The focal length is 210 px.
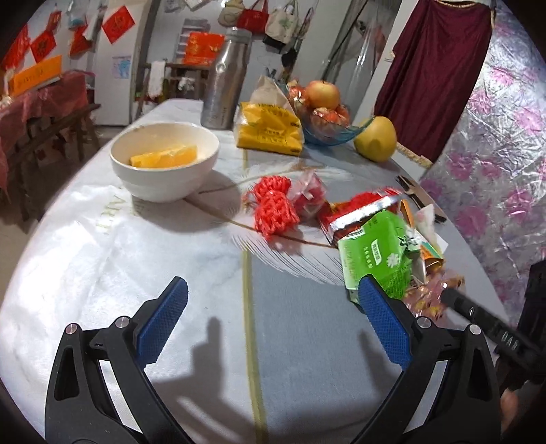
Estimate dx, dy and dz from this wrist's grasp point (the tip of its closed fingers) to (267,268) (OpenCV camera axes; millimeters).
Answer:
(-5, 9, 49)

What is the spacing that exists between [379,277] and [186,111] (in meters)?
0.519

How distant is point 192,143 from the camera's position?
22.4cm

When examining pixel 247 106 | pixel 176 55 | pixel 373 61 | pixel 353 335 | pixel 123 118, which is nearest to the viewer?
pixel 353 335

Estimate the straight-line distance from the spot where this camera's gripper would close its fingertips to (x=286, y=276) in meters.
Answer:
0.052

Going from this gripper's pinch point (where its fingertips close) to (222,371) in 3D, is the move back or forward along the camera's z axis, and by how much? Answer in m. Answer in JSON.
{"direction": "back", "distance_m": 0.024}

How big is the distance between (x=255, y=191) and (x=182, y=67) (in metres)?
1.946

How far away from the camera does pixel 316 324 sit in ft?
0.493

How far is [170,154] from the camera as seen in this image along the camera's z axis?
7.80 inches

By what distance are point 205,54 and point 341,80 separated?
1.417 meters

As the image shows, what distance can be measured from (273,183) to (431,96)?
91.8 cm

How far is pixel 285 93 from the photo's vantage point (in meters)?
0.378

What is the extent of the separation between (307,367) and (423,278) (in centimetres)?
13.3

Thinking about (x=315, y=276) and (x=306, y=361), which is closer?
(x=306, y=361)

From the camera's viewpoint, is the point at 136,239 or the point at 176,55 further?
the point at 176,55

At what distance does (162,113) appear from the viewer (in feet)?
1.303

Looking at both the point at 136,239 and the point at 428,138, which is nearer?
the point at 136,239

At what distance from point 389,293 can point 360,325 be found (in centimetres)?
3.9

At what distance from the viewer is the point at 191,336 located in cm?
11.8

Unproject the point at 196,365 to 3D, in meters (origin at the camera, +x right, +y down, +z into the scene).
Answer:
(-0.049, 0.094, 0.104)

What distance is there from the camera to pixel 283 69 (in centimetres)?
185.3

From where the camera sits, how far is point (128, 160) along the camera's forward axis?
180mm

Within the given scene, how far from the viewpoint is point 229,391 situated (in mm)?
96

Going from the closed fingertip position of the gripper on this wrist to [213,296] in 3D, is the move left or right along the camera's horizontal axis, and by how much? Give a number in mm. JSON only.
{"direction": "left", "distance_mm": 45}

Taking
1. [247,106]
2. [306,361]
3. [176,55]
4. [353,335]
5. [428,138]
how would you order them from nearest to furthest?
[306,361]
[353,335]
[247,106]
[428,138]
[176,55]

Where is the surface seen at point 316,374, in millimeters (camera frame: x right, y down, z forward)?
(31, 112, 119)

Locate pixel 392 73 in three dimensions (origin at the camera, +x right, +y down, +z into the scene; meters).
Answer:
(0.623, -0.759, 0.775)
